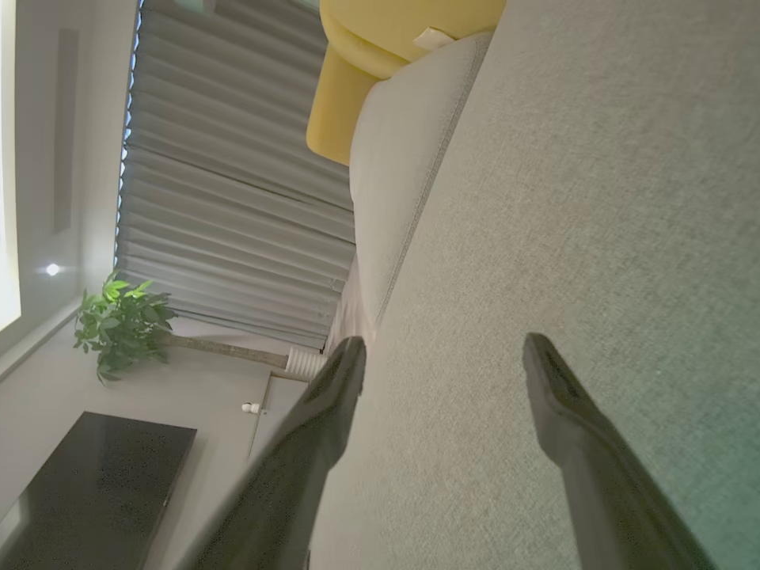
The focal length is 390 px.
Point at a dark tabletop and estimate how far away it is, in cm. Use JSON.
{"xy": [98, 482], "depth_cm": 224.5}
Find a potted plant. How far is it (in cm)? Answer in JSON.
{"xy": [120, 324], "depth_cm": 296.1}
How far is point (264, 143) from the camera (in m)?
3.42
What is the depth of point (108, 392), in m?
2.90
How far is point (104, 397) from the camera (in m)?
2.85
